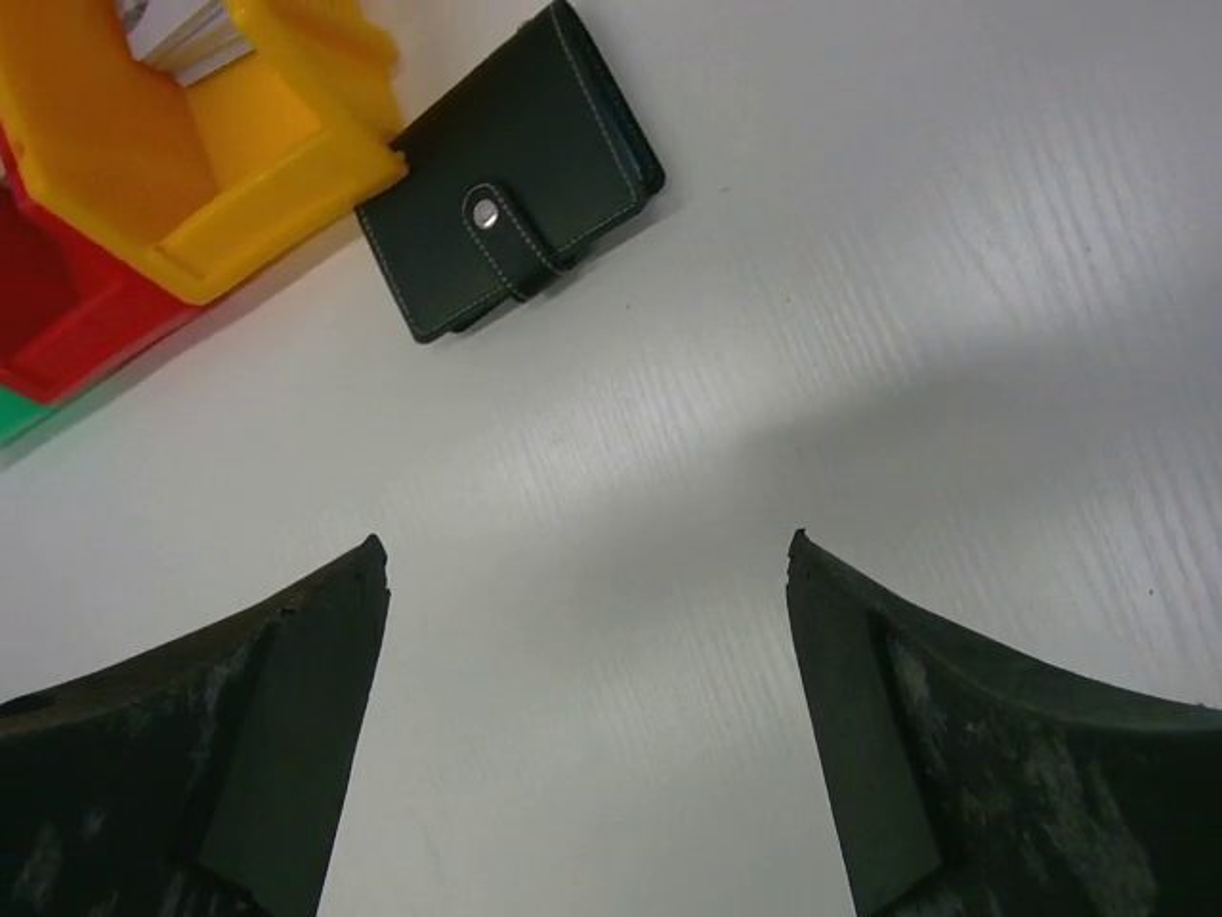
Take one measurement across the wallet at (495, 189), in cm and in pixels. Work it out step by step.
True span ≈ 10.8 cm
Edges: (386, 279), (617, 89)
Span in pixels = √((617 - 386)² + (279 - 89)²) = 299 px
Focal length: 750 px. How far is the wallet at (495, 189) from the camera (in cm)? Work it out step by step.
Depth = focal length × true span / span in pixels = 750 × 10.8 / 299 = 27.1 cm
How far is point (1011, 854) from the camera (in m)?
0.07
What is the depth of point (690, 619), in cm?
27.3
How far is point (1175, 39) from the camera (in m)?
0.20
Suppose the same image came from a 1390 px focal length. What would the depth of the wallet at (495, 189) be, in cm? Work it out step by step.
Depth = focal length × true span / span in pixels = 1390 × 10.8 / 299 = 50.2 cm
